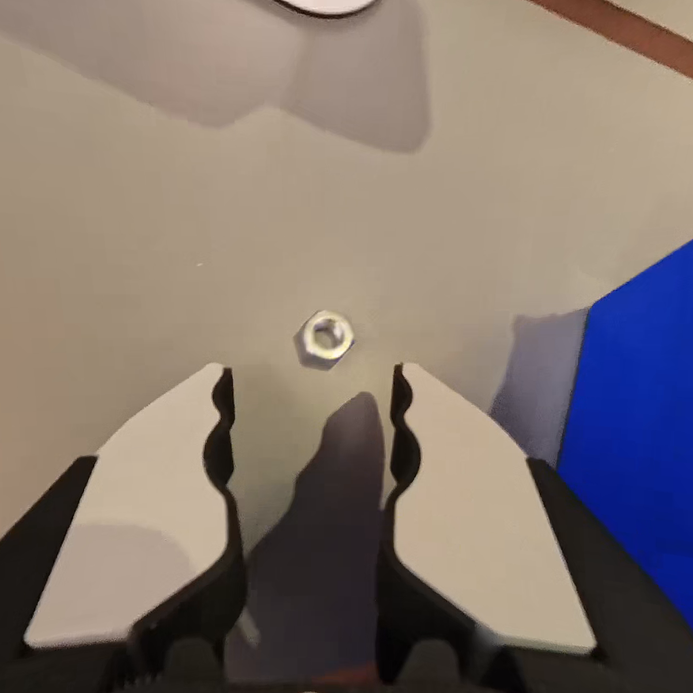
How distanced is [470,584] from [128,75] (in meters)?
0.198

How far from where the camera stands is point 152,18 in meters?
0.186

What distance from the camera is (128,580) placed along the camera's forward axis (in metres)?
0.062

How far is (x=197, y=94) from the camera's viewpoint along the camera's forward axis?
0.182 metres

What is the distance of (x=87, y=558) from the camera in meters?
0.065

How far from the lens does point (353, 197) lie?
0.185 meters

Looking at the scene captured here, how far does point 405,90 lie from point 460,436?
16.0 centimetres

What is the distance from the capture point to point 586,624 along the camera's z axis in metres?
0.061

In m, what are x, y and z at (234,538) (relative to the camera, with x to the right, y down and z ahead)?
(-0.018, 0.031, 0.070)

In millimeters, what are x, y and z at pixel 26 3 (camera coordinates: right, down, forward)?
(-116, -120, 176)

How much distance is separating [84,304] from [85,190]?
0.133 ft

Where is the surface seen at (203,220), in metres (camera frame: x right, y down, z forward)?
(-0.052, -0.042, 0.168)

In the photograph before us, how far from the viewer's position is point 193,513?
74 mm

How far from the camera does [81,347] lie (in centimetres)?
14.6

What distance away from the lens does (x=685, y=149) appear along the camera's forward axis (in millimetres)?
229

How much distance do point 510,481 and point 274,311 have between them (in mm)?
103
